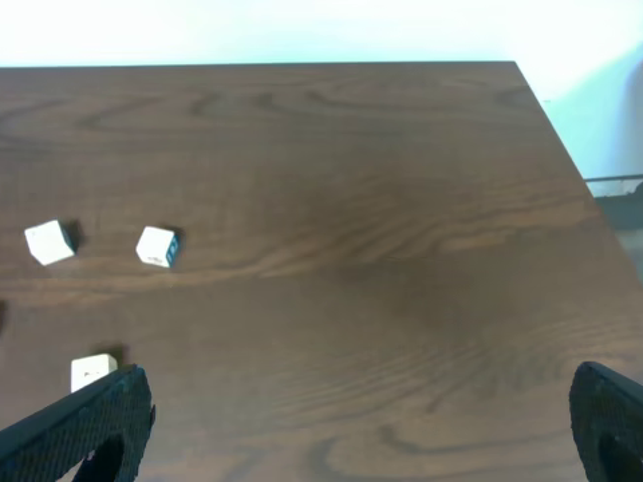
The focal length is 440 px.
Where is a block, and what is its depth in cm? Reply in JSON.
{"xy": [50, 243], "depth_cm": 43.5}
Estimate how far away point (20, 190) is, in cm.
48.8
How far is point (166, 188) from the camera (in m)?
0.523
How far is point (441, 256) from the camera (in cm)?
54.5
